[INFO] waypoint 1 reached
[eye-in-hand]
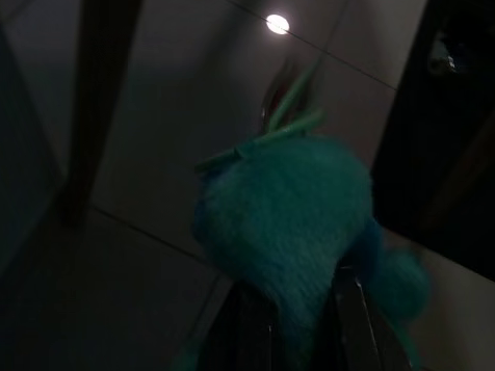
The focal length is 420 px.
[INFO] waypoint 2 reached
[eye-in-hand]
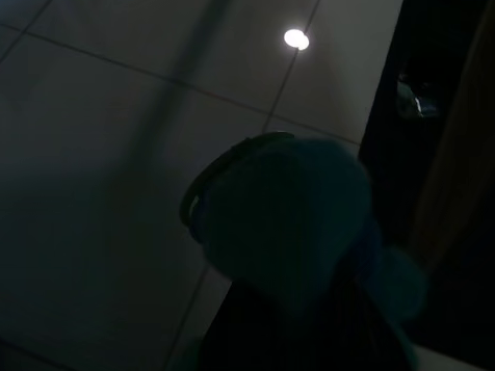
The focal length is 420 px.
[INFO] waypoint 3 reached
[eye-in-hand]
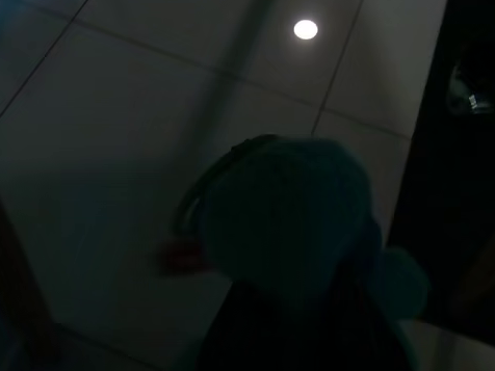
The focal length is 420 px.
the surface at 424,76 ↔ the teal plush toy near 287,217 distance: 952 mm.
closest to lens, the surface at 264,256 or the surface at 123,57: The surface at 264,256.
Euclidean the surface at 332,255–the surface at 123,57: 904 mm.
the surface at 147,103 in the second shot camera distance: 879 mm.
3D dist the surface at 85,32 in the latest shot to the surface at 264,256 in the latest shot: 965 mm.
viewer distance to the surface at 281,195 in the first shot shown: 89 mm.
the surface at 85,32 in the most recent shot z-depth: 916 mm.
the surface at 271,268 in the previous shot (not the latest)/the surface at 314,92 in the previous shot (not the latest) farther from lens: The surface at 314,92 in the previous shot (not the latest).
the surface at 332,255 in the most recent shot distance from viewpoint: 81 mm.
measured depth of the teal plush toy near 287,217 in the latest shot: 80 mm.
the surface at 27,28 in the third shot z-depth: 912 mm.
